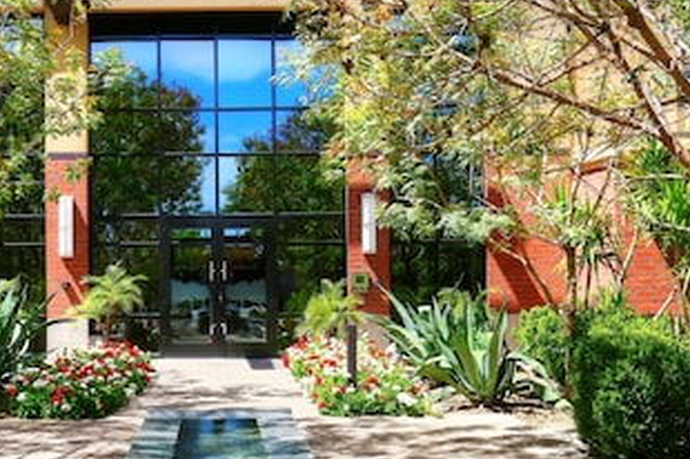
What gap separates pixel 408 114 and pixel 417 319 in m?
3.91

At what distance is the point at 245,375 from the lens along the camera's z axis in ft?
52.3

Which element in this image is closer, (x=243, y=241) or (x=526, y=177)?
(x=526, y=177)

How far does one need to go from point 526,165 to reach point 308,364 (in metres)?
4.38

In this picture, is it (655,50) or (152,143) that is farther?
(152,143)

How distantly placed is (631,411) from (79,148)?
13790mm

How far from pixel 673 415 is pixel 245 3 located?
13.7m

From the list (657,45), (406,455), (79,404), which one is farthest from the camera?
(79,404)

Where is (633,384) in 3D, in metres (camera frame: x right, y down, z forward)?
(2.34, 1.28, 8.24)

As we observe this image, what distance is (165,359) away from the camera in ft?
61.3

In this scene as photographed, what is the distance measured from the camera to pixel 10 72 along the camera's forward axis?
35.8 ft

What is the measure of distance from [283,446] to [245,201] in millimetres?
11506

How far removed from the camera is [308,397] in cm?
1269

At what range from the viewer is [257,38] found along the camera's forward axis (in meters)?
20.4

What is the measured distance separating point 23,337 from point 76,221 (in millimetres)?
7211

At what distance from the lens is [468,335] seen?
12.0m

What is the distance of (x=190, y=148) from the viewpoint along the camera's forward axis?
1998cm

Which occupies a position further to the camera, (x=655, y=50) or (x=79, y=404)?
(x=79, y=404)

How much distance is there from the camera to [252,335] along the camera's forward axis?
778 inches

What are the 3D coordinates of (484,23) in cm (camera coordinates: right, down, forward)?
(112, -168, 818)

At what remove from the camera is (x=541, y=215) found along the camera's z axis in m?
12.1

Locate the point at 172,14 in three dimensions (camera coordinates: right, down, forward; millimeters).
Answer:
(-3656, -4536, 20185)

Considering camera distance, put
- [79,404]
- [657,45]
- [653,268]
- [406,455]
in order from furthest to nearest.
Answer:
[653,268], [79,404], [406,455], [657,45]
